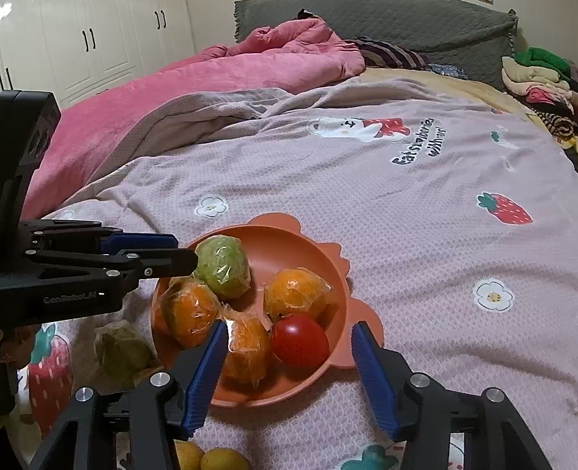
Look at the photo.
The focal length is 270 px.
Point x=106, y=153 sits 0.352 m from the camera.
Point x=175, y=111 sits 0.380 m from the camera.
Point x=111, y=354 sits 0.136 m from the camera.
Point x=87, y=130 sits 0.359 m from the camera.
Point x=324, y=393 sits 0.130 m from the camera.
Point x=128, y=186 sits 0.330 m from the camera.
